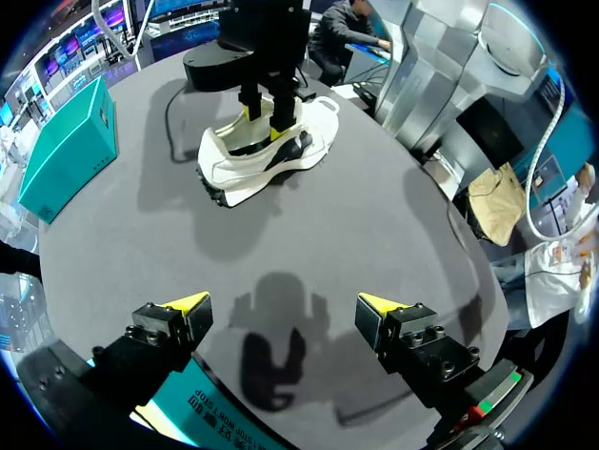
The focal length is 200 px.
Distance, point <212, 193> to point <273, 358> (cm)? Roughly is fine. 27 centimetres
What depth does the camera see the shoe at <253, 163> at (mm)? 264 millimetres
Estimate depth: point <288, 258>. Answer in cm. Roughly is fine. 29 centimetres
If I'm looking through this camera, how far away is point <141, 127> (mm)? 351 millimetres
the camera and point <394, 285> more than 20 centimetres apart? Yes
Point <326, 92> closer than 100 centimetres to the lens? Yes
